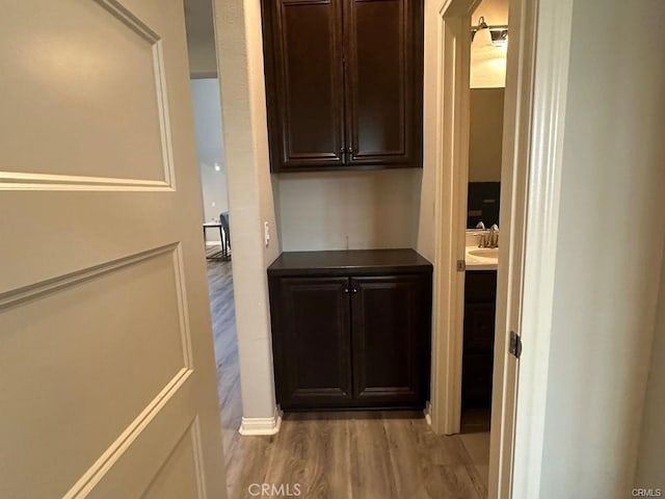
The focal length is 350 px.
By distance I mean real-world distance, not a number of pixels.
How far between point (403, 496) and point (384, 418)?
57 cm

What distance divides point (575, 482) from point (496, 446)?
0.22 meters

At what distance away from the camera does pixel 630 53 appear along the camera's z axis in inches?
33.2

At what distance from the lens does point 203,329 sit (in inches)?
35.9

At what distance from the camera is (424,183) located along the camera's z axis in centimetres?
214

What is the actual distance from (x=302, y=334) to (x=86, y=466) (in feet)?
5.37

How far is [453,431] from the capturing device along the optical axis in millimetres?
2000

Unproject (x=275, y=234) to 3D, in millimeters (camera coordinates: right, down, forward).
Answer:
(-378, -101, 2365)

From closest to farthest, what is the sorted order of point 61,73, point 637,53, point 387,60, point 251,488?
1. point 61,73
2. point 637,53
3. point 251,488
4. point 387,60

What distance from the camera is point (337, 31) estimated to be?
2.05 metres

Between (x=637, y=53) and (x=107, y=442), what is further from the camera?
(x=637, y=53)

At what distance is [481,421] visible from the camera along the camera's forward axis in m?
2.09

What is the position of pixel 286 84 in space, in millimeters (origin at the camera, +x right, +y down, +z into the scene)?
(-274, -977, 2104)

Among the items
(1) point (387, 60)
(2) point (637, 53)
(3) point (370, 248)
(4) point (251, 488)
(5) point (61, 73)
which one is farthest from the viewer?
(3) point (370, 248)

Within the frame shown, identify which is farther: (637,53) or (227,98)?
(227,98)

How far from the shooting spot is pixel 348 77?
2098 millimetres

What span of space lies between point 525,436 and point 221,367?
2.39 metres

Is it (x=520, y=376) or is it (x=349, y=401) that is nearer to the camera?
(x=520, y=376)

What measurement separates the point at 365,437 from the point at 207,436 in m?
1.34

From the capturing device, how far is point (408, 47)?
6.73 ft

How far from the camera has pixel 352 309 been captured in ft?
6.84

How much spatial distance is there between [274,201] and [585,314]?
185 centimetres

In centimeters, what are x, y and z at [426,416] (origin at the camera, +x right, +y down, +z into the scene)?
(57, 101, 216)
